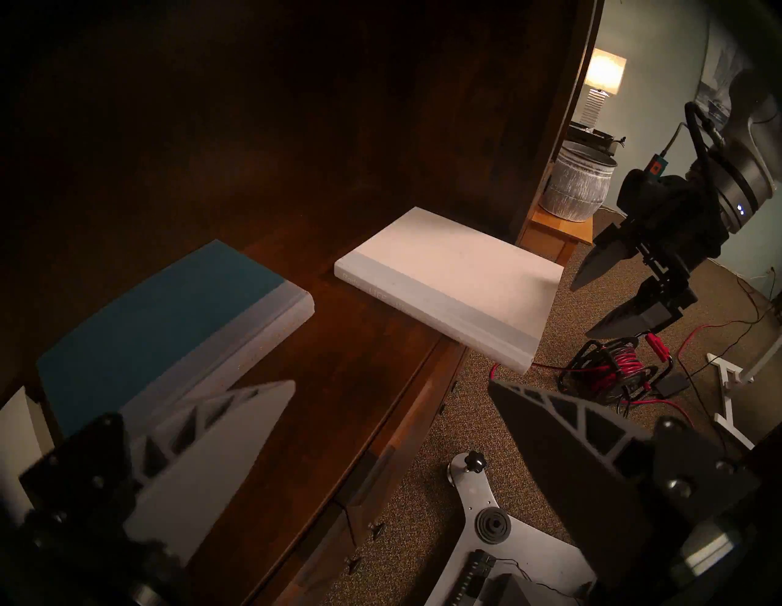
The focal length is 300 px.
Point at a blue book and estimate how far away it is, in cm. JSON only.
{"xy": [196, 325], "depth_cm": 25.3}
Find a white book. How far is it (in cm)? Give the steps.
Position in the image: (471, 285)
Edges: (367, 240), (546, 321)
Apparent span = √((546 - 367)² + (321 - 240)²) = 196 px
Real span ≈ 23.6 cm
Depth = focal length · real span / apparent span = 300 · 23.6 / 196 = 36.1 cm
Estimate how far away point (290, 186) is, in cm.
41.0
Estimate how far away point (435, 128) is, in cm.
43.0
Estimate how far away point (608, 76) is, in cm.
166.9
